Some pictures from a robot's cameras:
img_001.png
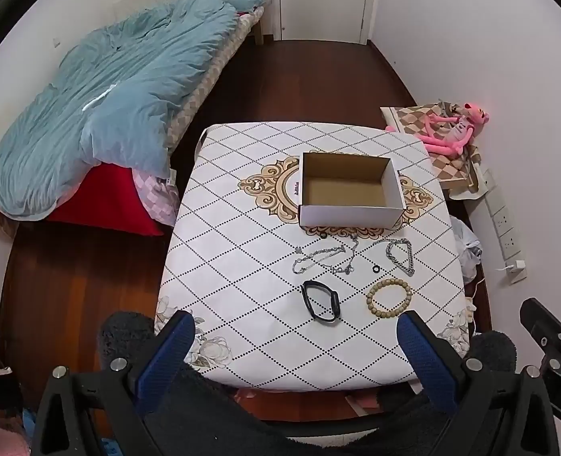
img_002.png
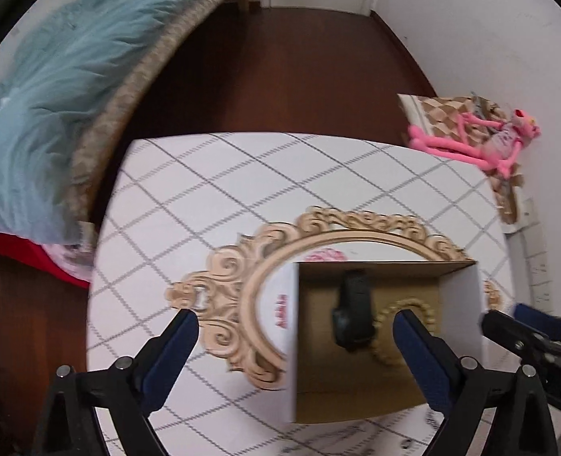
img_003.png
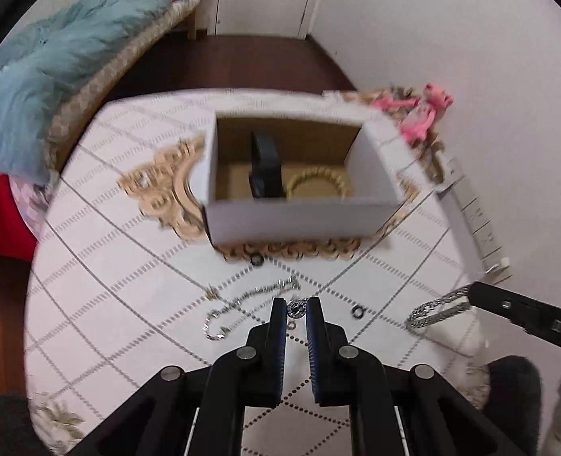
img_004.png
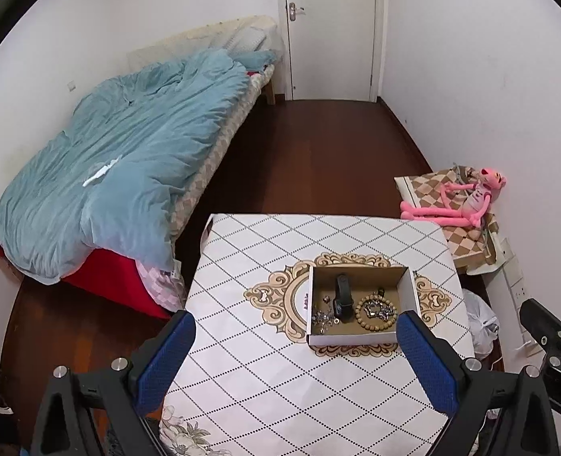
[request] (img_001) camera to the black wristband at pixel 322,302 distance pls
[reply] about 15.1 in
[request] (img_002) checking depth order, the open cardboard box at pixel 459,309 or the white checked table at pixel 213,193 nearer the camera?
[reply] the open cardboard box
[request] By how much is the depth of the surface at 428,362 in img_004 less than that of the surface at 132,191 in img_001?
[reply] 20.5 in
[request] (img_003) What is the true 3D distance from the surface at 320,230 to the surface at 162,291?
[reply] about 6.5 in
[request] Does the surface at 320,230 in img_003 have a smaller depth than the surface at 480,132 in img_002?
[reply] yes
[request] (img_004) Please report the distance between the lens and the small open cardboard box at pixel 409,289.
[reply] about 14.8 in
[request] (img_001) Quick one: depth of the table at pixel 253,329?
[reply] about 14.5 in
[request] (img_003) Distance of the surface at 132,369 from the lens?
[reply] about 6.4 in
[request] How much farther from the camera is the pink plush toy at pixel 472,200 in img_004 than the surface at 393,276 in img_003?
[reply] 19.0 in
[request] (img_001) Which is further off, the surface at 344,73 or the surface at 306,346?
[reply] the surface at 344,73
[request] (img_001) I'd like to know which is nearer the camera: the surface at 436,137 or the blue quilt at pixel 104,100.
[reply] the blue quilt at pixel 104,100
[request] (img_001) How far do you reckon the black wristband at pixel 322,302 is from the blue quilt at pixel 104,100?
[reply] about 27.6 in
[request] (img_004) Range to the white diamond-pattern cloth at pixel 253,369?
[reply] about 14.4 in
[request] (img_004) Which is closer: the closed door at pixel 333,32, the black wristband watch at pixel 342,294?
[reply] the black wristband watch
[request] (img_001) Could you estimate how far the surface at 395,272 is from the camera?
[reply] about 15.7 in
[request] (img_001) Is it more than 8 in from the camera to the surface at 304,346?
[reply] yes
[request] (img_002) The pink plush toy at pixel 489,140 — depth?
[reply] about 20.8 in
